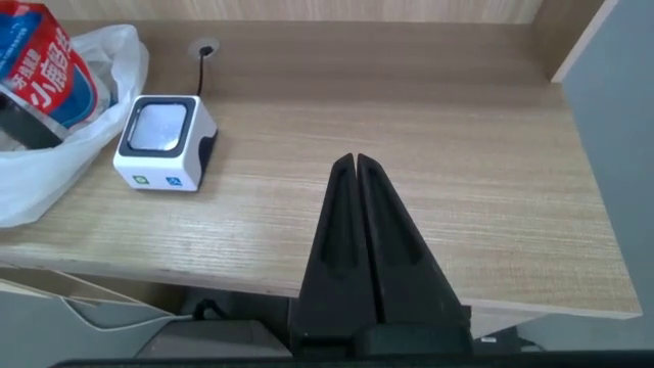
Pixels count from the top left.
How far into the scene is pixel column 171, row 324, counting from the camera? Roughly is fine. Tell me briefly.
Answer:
About 103 cm.
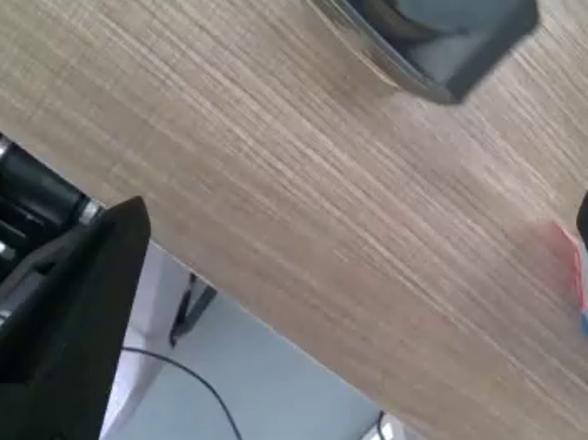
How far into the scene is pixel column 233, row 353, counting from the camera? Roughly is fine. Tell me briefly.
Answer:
About 117 cm.
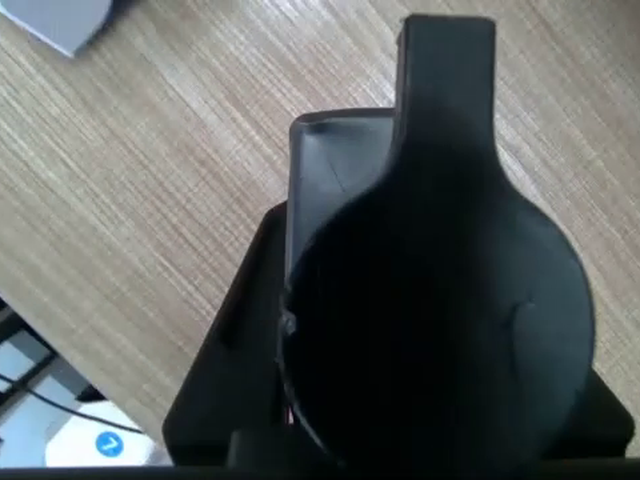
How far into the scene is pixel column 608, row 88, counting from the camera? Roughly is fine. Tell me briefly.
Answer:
About 18 cm.
